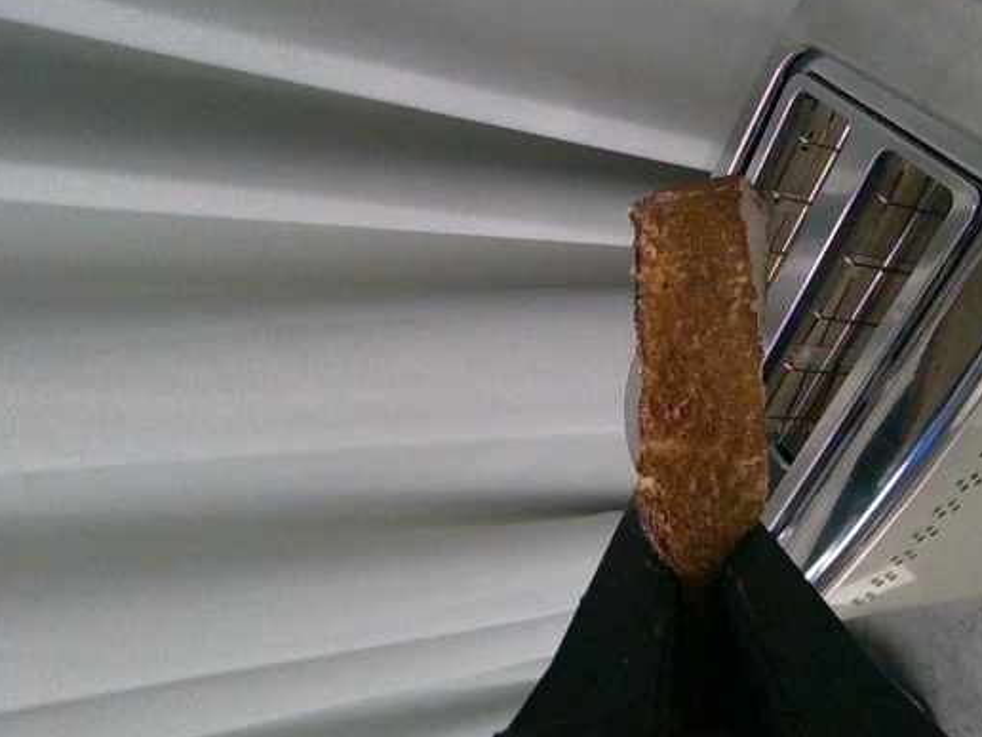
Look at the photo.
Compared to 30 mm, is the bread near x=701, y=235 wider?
No.

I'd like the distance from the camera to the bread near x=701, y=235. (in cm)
9 cm.

